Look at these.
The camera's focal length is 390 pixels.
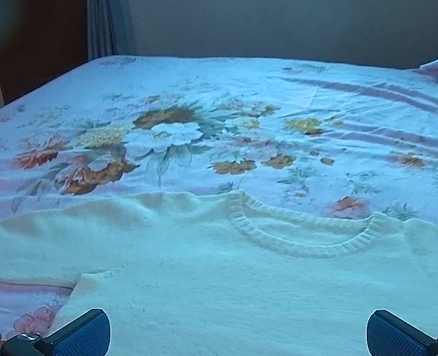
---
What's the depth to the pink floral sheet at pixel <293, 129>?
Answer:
The pink floral sheet at pixel <293, 129> sits about 67.3 cm away.
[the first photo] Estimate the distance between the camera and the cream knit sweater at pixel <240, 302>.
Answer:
I'd say 31.6 cm.
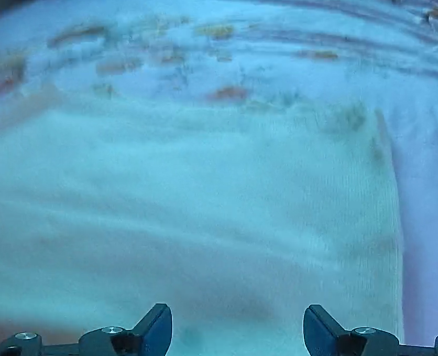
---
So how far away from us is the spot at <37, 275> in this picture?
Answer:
That's 20.7 cm.
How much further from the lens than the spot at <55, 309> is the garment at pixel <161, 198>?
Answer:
The gap is 6.6 cm.
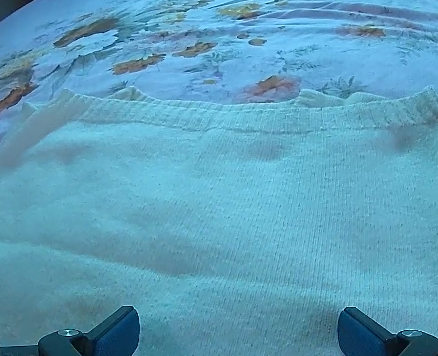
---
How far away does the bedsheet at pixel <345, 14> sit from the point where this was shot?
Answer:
That's 47.8 cm.
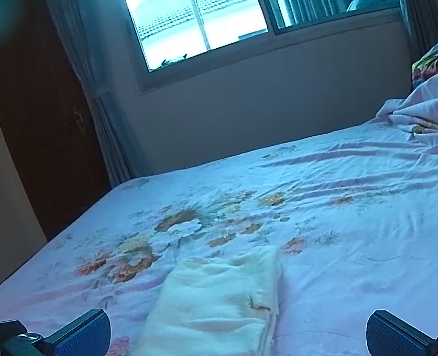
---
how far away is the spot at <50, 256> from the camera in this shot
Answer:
I'd estimate 110.8 cm.
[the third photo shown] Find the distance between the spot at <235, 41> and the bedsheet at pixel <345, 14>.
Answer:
Roughly 16.5 cm in a straight line.
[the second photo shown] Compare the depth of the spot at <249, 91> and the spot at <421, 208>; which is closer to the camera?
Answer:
The spot at <421, 208> is the nearer one.
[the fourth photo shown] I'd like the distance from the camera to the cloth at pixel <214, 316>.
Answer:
Close to 51.2 cm.
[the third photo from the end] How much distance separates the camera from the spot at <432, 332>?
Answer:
16.7 cm or so.
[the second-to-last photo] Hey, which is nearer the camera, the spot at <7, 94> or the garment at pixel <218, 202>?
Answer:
The garment at pixel <218, 202>, it seems.
